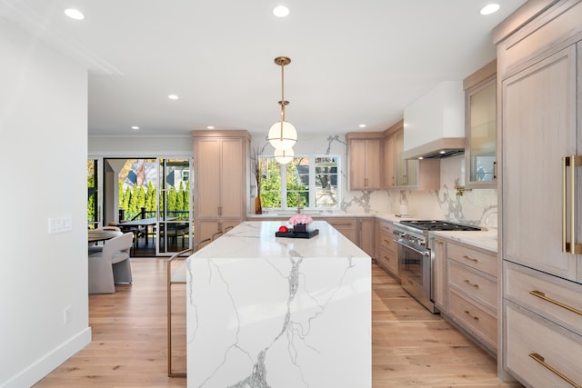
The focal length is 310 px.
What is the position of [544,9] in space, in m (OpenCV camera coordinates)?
(1.39, -1.01, 1.69)

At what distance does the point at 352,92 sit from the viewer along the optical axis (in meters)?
3.45

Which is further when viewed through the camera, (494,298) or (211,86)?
(211,86)

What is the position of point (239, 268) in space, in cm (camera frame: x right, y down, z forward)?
(-30, 43, 178)

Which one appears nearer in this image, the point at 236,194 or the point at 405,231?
the point at 405,231

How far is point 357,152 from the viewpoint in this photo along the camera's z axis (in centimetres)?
561

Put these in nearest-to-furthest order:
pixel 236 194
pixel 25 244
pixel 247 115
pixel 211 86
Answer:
pixel 25 244
pixel 211 86
pixel 247 115
pixel 236 194

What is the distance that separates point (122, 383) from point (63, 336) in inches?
26.8

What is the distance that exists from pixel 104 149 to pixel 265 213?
332cm

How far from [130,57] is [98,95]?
4.33 ft

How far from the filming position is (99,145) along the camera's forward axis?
5859 millimetres

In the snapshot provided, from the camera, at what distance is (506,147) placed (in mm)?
1980

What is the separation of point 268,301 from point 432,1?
6.60 ft

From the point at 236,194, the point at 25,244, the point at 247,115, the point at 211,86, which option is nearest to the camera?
the point at 25,244

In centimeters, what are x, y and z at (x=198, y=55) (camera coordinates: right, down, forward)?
(-76, -114, 254)

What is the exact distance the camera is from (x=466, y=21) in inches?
80.3

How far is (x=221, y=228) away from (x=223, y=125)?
1761 mm

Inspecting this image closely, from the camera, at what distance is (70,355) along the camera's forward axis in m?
2.38

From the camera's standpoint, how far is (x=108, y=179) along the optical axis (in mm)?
7332

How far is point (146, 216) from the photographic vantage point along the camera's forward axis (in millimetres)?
7684

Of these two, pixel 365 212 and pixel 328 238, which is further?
pixel 365 212

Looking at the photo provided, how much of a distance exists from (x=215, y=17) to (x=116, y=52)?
103 centimetres

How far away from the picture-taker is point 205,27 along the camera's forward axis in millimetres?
2098
